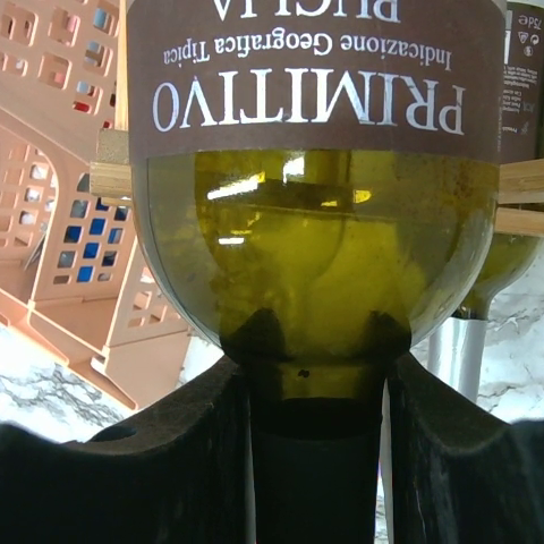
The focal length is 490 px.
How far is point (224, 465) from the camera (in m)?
0.087
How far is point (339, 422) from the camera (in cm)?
10.7
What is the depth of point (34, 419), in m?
0.500
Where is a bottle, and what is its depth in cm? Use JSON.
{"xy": [314, 107], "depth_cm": 8.3}
